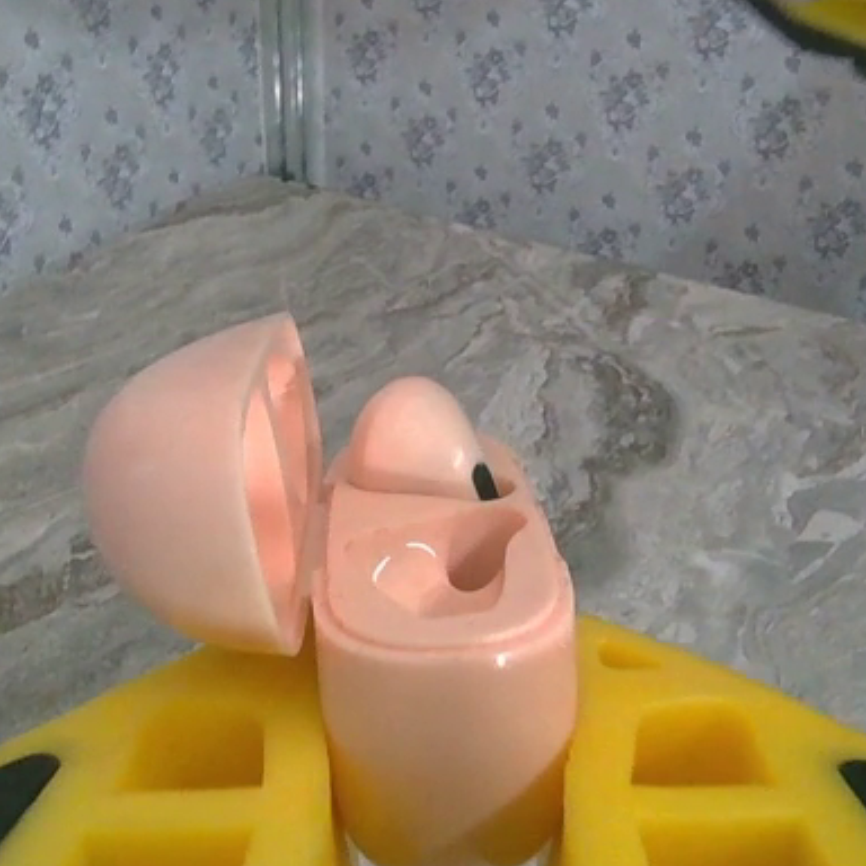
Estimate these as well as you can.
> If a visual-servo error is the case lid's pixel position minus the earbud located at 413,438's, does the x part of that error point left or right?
Left.
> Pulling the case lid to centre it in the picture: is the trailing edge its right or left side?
Left.
